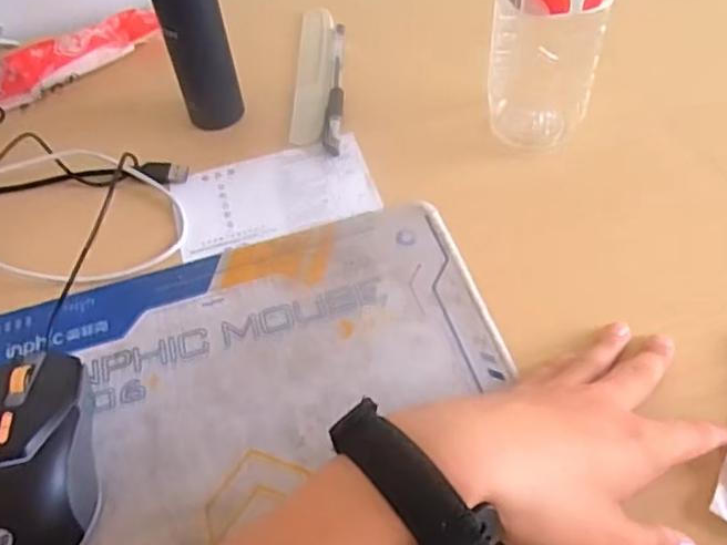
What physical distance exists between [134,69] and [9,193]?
14.8 cm

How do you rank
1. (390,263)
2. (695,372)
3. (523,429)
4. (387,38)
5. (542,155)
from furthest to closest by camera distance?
(387,38) → (542,155) → (390,263) → (695,372) → (523,429)

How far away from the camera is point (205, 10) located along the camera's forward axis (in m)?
0.45

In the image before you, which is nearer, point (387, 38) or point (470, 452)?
point (470, 452)

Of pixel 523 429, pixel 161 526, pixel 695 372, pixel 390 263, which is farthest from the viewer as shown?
pixel 390 263

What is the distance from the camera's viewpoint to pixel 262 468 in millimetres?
360

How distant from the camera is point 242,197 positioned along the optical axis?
0.48m

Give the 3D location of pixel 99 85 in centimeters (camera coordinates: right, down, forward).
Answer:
(-21.2, -15.0, 56.1)

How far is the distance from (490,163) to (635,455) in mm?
253

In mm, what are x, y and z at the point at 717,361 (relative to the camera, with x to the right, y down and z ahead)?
(191, 48, 385)

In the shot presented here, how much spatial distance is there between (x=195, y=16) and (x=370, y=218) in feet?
0.57

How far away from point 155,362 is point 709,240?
34.1 centimetres

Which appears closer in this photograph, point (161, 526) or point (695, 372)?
point (161, 526)

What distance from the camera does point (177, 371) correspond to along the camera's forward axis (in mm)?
396

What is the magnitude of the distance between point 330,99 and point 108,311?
0.22 metres

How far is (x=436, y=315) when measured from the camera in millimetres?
405

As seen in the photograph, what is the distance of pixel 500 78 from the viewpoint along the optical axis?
18.63 inches

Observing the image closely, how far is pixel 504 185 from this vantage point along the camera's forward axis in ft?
1.58

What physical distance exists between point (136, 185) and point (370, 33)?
8.92 inches

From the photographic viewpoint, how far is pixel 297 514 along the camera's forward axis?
0.817ft

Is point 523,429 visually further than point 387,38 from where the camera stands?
No

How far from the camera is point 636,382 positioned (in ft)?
1.11

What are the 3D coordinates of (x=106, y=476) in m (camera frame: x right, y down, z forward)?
(-0.130, 0.103, 0.359)
